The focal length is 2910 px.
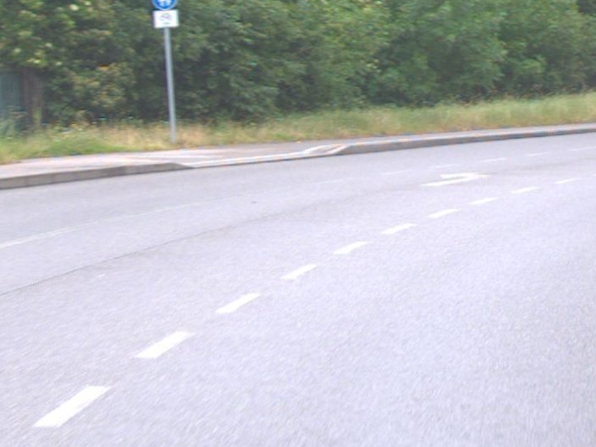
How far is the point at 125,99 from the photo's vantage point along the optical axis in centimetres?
5441

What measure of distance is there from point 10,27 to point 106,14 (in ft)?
6.59

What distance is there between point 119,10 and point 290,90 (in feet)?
24.1

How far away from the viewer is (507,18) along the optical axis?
77.5 metres

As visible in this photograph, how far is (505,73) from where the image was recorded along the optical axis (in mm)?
77520

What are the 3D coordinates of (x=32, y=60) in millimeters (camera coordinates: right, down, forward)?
(-4890, -2982, 53631)

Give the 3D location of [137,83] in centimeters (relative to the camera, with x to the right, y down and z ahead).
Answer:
(-301, -260, 5467)

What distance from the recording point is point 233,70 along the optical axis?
5907 cm

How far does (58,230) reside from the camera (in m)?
26.3

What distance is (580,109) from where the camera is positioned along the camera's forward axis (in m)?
73.3

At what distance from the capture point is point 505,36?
77.6 meters

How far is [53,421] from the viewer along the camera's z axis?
12.7 metres

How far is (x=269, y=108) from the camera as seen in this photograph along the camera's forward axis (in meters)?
60.4

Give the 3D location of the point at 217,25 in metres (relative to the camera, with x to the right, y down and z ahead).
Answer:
(-1.57, -3.82, 56.31)
